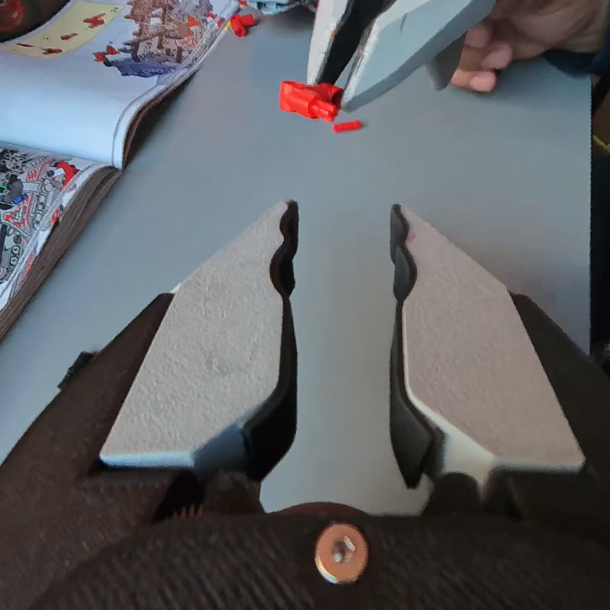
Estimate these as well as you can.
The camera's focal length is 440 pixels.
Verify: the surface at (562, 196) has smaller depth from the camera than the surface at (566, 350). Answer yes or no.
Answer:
No
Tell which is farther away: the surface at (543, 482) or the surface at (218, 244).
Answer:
The surface at (218, 244)
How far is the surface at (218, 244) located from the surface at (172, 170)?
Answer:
58 mm
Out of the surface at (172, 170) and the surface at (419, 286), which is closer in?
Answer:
The surface at (419, 286)
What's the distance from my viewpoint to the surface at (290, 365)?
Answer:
81 mm
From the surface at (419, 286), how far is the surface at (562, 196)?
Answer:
156 mm
